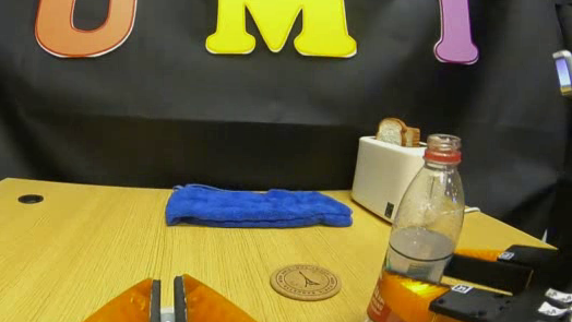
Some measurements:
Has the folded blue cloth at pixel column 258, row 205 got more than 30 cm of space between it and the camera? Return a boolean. true
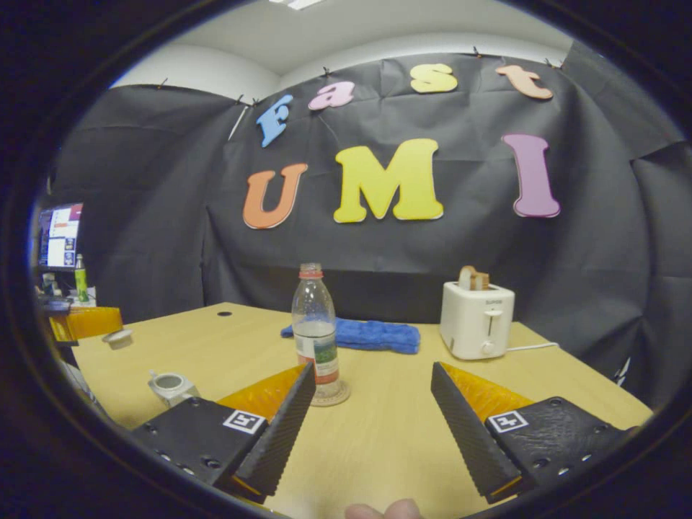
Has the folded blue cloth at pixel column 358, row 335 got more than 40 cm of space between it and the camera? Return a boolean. true
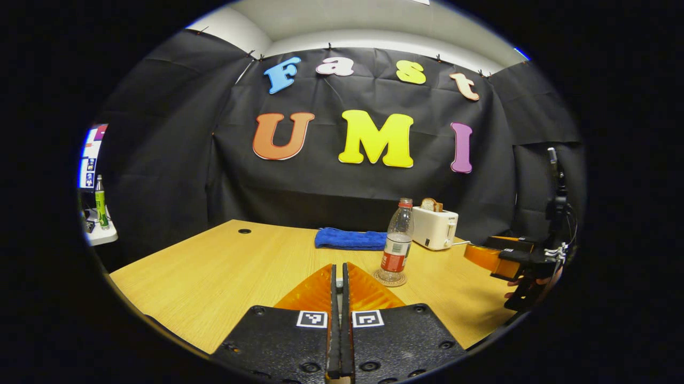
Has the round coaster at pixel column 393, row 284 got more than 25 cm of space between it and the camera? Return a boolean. true
